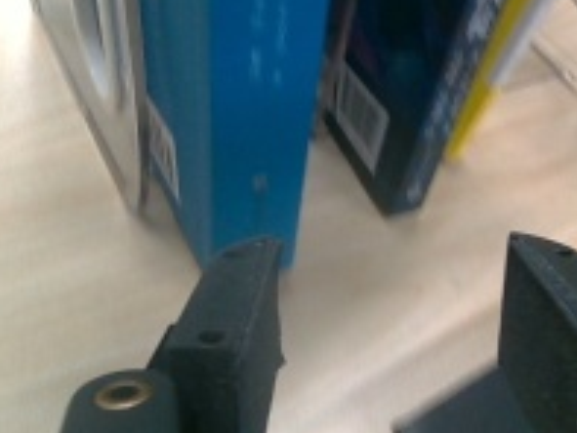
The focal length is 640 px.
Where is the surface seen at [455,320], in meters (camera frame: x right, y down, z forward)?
(0.060, 0.037, 0.222)

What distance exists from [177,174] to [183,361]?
0.426 ft

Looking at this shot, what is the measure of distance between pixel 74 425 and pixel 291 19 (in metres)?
0.10

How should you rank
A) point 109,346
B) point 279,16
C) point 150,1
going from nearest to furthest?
point 279,16
point 150,1
point 109,346

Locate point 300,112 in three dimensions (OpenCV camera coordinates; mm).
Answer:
(3, -26, 161)

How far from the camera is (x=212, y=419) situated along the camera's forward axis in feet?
0.24

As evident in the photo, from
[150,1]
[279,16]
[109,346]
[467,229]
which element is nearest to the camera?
[279,16]

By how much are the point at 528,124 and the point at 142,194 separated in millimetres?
191

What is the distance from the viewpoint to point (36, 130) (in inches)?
9.58

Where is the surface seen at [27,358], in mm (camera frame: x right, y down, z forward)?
(-75, 41, 188)

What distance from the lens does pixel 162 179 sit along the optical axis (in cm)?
22.1

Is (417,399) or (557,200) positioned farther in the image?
(557,200)

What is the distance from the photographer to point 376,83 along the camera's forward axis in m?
0.22

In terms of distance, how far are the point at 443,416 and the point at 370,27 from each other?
12.7 centimetres

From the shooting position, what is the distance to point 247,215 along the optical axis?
18.3 centimetres

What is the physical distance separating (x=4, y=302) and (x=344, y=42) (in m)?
0.14

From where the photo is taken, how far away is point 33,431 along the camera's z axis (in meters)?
0.17

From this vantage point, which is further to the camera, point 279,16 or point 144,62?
point 144,62

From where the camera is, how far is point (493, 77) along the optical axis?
24.4cm

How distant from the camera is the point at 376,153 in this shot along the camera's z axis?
237mm

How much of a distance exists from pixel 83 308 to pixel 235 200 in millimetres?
64

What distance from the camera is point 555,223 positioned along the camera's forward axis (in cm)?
26.4

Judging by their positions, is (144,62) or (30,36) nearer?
(144,62)
